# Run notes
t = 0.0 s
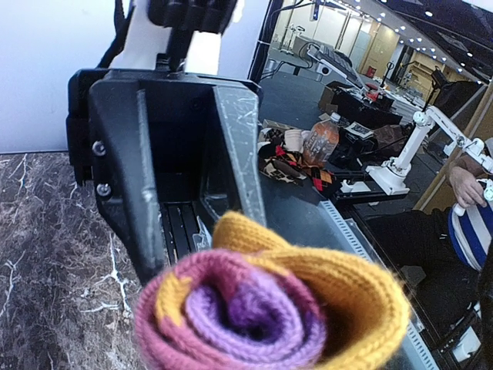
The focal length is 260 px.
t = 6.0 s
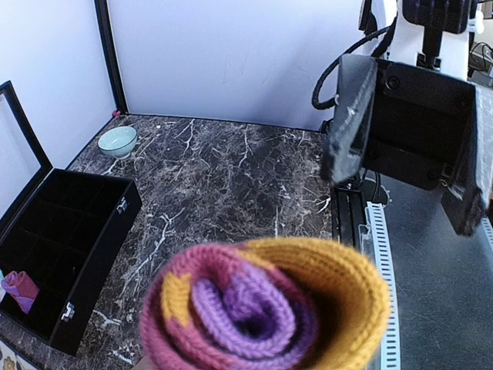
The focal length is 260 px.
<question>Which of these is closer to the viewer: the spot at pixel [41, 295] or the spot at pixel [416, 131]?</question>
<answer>the spot at pixel [416, 131]</answer>
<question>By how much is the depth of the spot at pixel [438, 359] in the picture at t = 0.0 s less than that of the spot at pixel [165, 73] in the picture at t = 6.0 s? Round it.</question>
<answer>0.40m</answer>
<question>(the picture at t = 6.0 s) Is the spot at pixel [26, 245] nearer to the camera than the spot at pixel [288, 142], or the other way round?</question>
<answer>the spot at pixel [26, 245]</answer>
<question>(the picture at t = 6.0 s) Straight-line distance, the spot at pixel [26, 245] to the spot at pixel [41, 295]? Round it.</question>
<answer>0.13m</answer>
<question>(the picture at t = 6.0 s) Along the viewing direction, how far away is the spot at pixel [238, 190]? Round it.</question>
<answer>0.59m</answer>
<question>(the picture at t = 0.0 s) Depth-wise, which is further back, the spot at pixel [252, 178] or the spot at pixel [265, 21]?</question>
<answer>the spot at pixel [265, 21]</answer>
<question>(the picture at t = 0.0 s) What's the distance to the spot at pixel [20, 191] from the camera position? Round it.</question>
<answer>0.51m</answer>
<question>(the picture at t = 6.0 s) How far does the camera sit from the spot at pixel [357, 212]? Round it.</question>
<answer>0.54m</answer>
